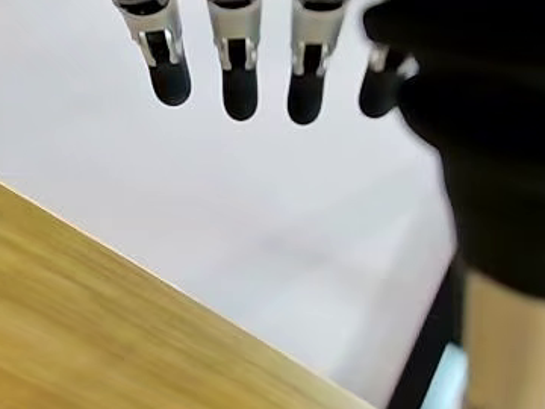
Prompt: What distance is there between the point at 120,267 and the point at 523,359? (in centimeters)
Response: About 13.5 cm apart.

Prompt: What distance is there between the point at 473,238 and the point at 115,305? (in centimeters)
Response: About 13.4 cm apart.

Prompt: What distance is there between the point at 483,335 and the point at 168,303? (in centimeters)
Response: About 12.5 cm apart.

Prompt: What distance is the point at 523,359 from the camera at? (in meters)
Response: The depth is 0.073 m.

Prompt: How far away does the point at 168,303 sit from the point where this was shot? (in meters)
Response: Approximately 0.177 m.

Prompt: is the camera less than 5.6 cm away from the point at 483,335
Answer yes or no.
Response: no

